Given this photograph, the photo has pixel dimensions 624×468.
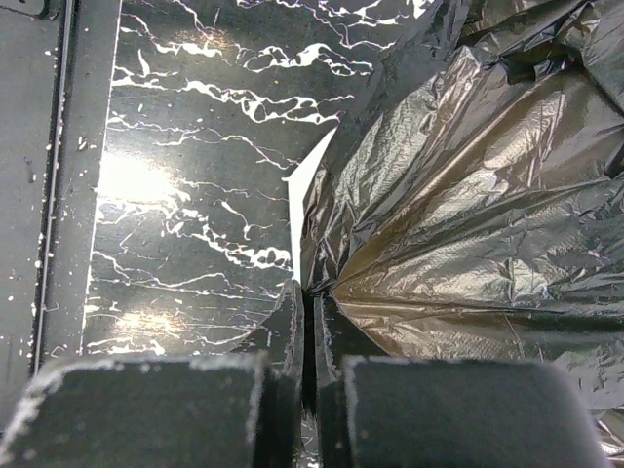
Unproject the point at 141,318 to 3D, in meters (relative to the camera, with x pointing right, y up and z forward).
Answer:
(-0.188, -0.087, 0.411)

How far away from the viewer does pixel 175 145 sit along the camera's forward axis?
1.233 feet

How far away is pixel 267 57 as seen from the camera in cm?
37.7

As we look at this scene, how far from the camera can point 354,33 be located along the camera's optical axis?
0.394 meters

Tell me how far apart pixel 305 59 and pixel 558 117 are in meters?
0.247

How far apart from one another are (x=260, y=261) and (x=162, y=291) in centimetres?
11.0

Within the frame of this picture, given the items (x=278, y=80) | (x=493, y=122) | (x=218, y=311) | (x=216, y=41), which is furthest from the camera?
(x=218, y=311)

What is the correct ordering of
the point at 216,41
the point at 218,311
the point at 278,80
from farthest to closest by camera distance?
the point at 218,311, the point at 278,80, the point at 216,41

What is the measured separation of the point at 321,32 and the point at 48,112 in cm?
26.8

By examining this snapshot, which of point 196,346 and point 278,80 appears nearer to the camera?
point 278,80

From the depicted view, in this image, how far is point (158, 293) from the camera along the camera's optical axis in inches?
16.13

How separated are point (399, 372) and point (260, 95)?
385 mm

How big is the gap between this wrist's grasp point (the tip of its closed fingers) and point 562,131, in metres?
0.197

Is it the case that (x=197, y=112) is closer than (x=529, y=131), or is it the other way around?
(x=529, y=131)

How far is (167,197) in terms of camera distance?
0.387m

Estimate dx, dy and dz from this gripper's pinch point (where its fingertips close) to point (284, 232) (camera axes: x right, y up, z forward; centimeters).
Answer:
(-3.4, 2.6, 28.1)

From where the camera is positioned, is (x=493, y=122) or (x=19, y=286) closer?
(x=493, y=122)

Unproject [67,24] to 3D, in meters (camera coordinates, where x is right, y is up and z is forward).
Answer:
(-0.216, 0.186, 0.329)

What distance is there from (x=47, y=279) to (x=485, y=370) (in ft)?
1.462

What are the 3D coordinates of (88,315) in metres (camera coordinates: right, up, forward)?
(-0.238, -0.081, 0.395)

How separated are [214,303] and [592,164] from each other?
367 millimetres

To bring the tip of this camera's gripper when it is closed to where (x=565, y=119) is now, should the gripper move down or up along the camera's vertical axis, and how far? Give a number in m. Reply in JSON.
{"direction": "up", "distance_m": 0.093}

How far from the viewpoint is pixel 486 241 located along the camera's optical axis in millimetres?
232

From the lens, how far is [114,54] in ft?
1.128

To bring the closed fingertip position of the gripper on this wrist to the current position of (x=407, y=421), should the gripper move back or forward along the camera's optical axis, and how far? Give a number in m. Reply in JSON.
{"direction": "back", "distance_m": 0.112}

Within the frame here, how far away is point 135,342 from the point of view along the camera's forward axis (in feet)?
1.367

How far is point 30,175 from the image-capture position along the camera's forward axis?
348 mm
